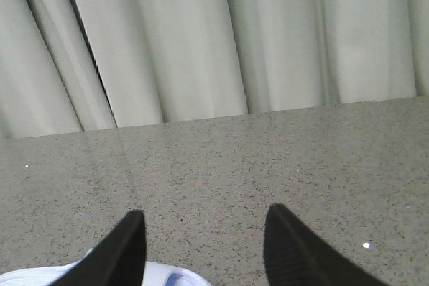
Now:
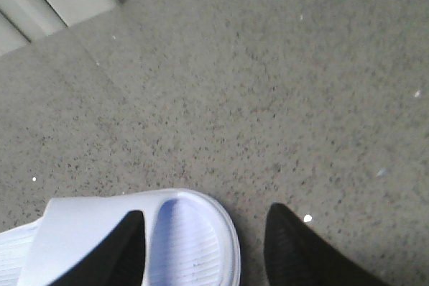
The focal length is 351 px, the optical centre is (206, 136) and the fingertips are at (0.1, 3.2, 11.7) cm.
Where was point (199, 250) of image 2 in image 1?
out of view
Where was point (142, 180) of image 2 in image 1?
[153, 258]
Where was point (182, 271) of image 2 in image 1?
out of view
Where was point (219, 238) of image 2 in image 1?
out of view
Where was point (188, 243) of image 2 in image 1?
out of view
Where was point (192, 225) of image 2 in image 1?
out of view
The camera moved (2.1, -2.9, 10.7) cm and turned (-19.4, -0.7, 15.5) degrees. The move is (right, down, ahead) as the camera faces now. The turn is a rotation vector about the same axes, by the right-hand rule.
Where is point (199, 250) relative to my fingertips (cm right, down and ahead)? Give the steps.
In image 1: out of view, so can't triangulate
Estimated depth ≈ 22.0 cm
Right of the camera = (x − centre x) × depth / focal length = (199 − 206) × 22.0 / 351 = -0.4 cm
Down from the camera = (y − centre y) × depth / focal length = (250 − 136) × 22.0 / 351 = 7.1 cm
Offset = (right, down, depth) − fingertips = (-0.4, 7.1, 22.0) − (0.1, 3.2, 11.7) = (-0.5, 3.9, 10.3) cm
Between the fingers? no
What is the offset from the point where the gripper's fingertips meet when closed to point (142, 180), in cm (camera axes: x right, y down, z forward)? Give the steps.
In image 1: (153, 258)
Lens distortion: small
Corrected for the turn = (153, 258) rotated by (19.4, 0.7, -15.5) degrees = (177, 144)
Shift in y = 144 − 180 = -36 px
Pixels from centre = 144 − 136 = 8 px
Depth = (focal length × move down − pixels from centre × move ahead) / shift = (351 × (-2.9) − 8 × 10.7) / (-36) = (-1017.9 − 85.6) / (-36) = -1103.5 / (-36) = 30.7 cm
Right of the camera = (x − centre x) × depth / focal length = (142 − 206) × 30.7 / 351 = -5.6 cm
Down from the camera = (y − centre y) × depth / focal length = (180 − 136) × 30.7 / 351 = 3.8 cm
Offset = (right, down, depth) − fingertips = (-5.6, 3.8, 30.7) − (0.1, 3.2, 11.7) = (-5.7, 0.6, 19.0) cm
Between the fingers? no
